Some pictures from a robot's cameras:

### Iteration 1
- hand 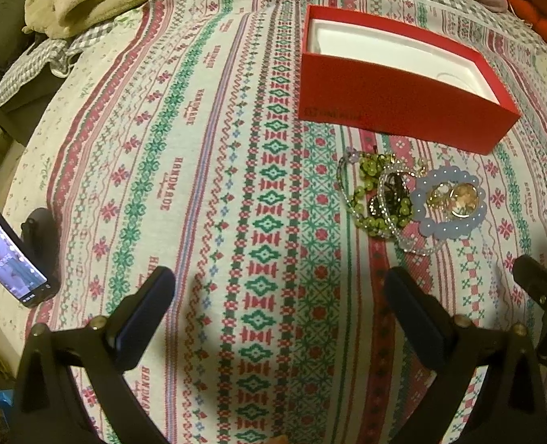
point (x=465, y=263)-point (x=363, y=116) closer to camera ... point (x=465, y=263)

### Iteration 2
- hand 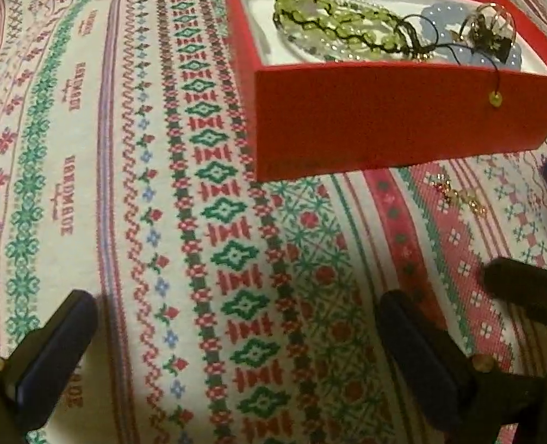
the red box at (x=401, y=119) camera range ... 11 cm
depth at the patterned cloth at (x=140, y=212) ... 12 cm

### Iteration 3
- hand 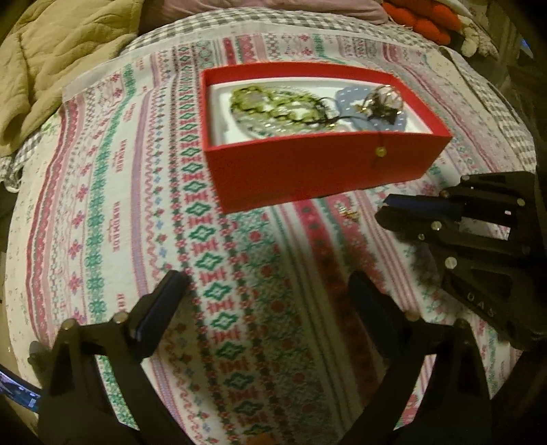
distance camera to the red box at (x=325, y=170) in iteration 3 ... 12 cm
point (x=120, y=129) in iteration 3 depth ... 17 cm
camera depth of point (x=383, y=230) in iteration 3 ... 13 cm
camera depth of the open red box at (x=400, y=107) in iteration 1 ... 14 cm
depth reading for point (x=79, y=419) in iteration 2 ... 9 cm
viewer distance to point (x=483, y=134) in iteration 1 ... 14 cm
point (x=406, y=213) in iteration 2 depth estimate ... 13 cm
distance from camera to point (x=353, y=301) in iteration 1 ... 12 cm
